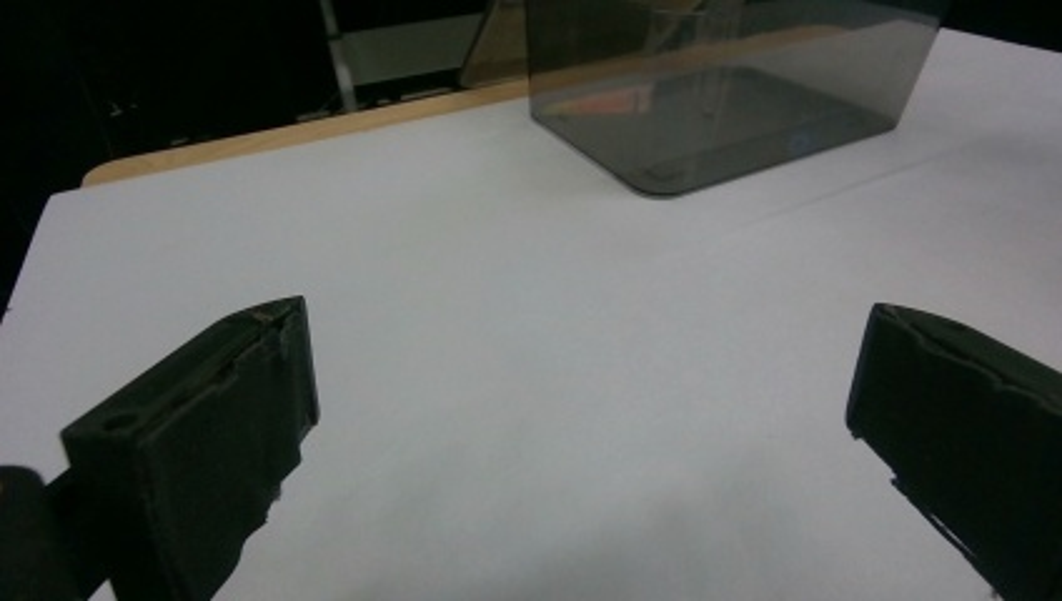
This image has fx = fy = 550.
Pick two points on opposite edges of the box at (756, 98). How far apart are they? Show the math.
Physical size ~ 25.6 cm
Edges: (529, 98), (907, 98)
Size in pixels = 907 - 529 = 378 px
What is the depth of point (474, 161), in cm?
36.0
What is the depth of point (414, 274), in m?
0.267
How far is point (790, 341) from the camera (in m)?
0.224
